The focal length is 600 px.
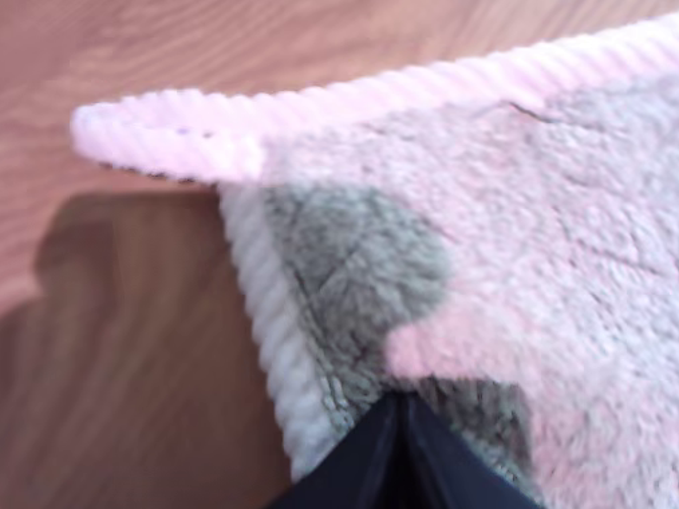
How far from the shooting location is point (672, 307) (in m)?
0.133

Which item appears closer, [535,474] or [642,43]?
[535,474]

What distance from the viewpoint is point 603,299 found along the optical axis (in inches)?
5.28

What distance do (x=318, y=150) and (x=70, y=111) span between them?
0.064 m

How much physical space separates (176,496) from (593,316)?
100mm

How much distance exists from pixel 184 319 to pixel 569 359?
8.8 centimetres

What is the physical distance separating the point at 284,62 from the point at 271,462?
0.101 meters

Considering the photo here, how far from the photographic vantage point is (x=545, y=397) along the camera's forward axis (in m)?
0.128

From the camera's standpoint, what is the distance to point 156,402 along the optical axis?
0.137 metres

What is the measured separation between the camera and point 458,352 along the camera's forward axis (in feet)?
0.433

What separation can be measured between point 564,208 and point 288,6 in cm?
9.1

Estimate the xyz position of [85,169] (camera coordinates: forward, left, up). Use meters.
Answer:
(0.155, 0.062, 0.021)

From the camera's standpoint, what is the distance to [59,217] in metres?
0.151

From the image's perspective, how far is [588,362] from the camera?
0.130 meters

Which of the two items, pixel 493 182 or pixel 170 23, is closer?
pixel 493 182

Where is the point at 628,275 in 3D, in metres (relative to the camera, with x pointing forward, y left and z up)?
(0.135, -0.066, -0.005)

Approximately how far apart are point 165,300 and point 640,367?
10.9cm

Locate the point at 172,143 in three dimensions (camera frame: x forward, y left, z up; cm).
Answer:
(14.7, 3.9, 2.6)

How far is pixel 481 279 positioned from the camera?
0.448 feet

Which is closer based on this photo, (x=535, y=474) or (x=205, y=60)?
(x=535, y=474)

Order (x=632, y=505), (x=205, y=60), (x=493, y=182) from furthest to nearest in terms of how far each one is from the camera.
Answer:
(x=205, y=60) > (x=493, y=182) > (x=632, y=505)

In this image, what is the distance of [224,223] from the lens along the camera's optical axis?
0.150m

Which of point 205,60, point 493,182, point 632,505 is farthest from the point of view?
point 205,60
